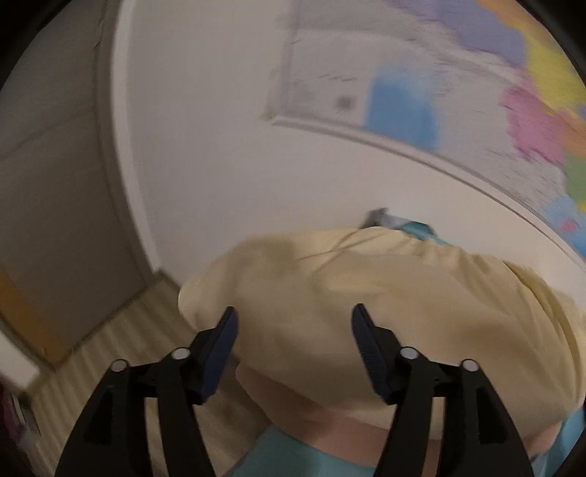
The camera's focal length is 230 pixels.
Is the spot at pixel (303, 178) or is the spot at pixel (464, 222) the farther one from the camera? Answer: the spot at pixel (303, 178)
Is the spot at pixel (414, 195) or is the spot at pixel (137, 160) the farther one from the camera? Answer: the spot at pixel (137, 160)
Is the spot at pixel (144, 150) or is the spot at pixel (193, 152) the farther one from the camera? Answer: the spot at pixel (144, 150)
Could you estimate how far the spot at pixel (442, 383) is from the camera? Answer in cm. Answer: 5.7 cm
how far apart the spot at pixel (442, 383) and the spot at pixel (464, 222)
Answer in cm. Answer: 26.7 cm
